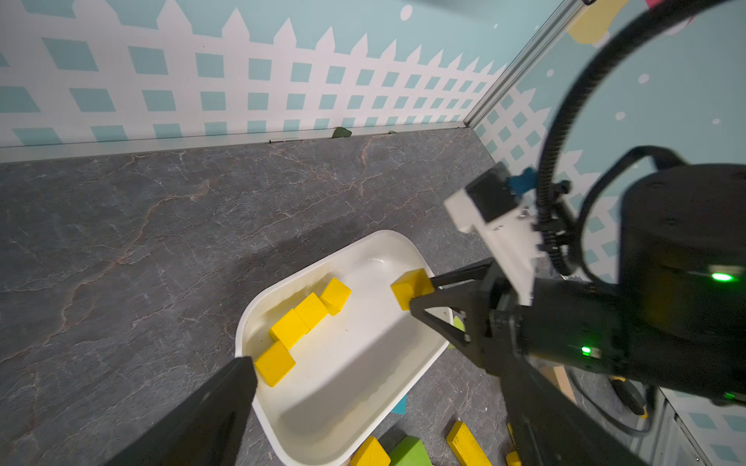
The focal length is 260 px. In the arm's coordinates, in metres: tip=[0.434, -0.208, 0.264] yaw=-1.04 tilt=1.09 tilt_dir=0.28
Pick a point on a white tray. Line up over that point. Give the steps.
White tray: pixel (241, 323)
Going straight down, the gripper lands at: (280, 393)
Offset right in the picture ≈ -0.053 m
Offset up in the picture ≈ 0.050 m
Picture right, in the arm's axes = (cos(yaw), sin(yaw)) = (cos(-1.04), sin(-1.04)) = (0.506, -0.862)
Picture up, in the arm's axes = (-sin(yaw), cos(yaw)) = (0.862, 0.506)
Move = offset right × picture right + offset up × picture up = -0.053 × (0.506, -0.862) + 0.050 × (0.862, 0.506) = (0.016, 0.071) m
New position = tip + move = (0.434, -0.208) + (0.016, 0.071) = (0.450, -0.137) m
Distance to move = √(0.016² + 0.071²) = 0.073 m
Lined up before the move (within 0.02 m)? 0.073 ≥ 0.02, so no
